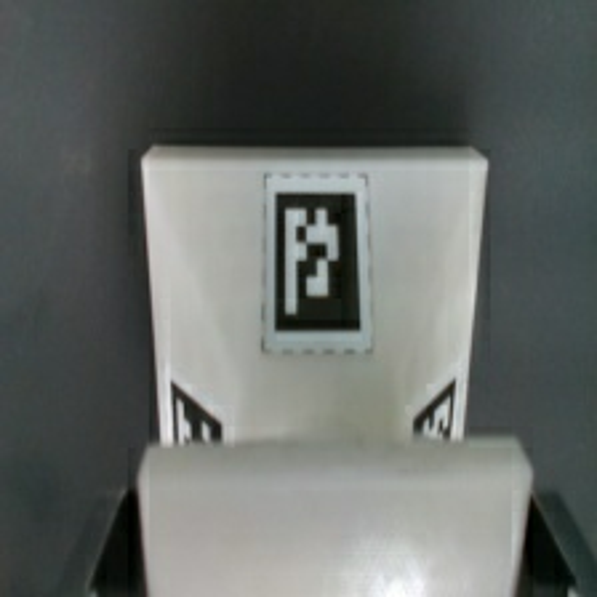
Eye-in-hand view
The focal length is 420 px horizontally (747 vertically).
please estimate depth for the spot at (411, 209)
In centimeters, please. Its depth is about 11.0 centimeters.
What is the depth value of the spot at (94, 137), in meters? Looks like 0.112 meters.
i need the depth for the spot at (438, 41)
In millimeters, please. Its depth is about 110 millimeters.
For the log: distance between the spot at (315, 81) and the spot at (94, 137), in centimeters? About 5.9 centimeters, straight-line.
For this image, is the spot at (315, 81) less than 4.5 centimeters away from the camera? no
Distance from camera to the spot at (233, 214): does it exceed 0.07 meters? yes
